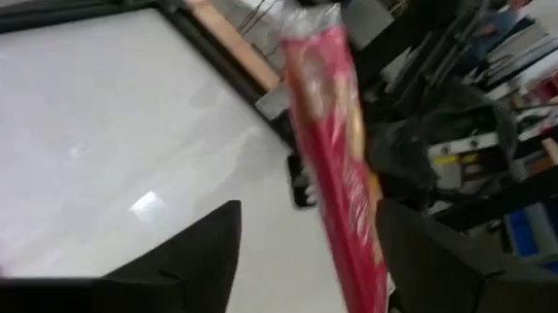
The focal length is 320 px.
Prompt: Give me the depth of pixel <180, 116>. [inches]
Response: About 20.3 inches.

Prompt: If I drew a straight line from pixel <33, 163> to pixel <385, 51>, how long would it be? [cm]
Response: About 49.8 centimetres, straight-line.

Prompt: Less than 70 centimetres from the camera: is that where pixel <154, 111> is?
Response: yes

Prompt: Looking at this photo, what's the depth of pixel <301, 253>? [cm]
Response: Depth: 52.0 centimetres.

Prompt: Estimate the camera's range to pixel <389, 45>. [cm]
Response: Its depth is about 49.4 centimetres.

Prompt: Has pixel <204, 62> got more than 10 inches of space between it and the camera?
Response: yes

